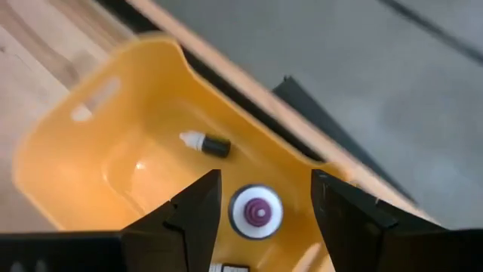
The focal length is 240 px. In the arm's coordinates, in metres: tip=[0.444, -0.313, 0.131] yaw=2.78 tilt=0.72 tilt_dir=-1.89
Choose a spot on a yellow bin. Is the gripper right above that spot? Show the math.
Yellow bin: pixel (106, 162)
Spot straight below the gripper: (266, 187)
Gap right in the image ~ -0.147 m
Gap up in the image ~ 0.038 m
Image right, in the arm's axes = (cos(yaw), sin(yaw)) = (cos(2.78), sin(2.78)) = (-0.935, 0.354)
Image up, in the arm's axes = (-sin(yaw), cos(yaw)) = (-0.354, -0.935)
Move = gap right * image right + gap up * image up = -0.147 * (-0.935, 0.354) + 0.038 * (-0.354, -0.935) = (0.124, -0.088) m
Target = tip + move = (0.444, -0.313) + (0.124, -0.088) = (0.568, -0.401) m
Distance to move = sqrt(0.124**2 + (-0.088)**2) = 0.152 m
Lined up (within 0.02 m)? 0.152 >= 0.02, so no
